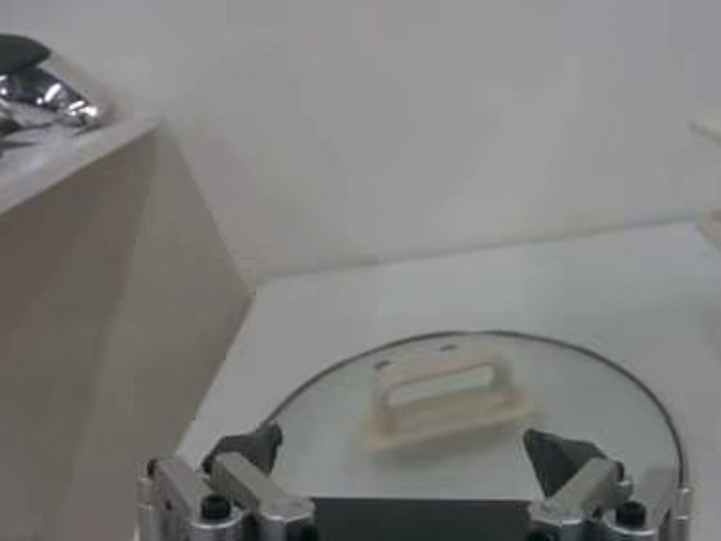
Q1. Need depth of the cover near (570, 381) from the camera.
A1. 448 mm.

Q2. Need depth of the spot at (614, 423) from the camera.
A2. 402 mm.

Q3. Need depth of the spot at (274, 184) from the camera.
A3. 679 mm.

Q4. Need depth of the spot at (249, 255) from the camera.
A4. 715 mm.

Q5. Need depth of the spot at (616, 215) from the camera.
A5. 664 mm.

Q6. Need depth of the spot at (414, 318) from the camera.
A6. 577 mm.

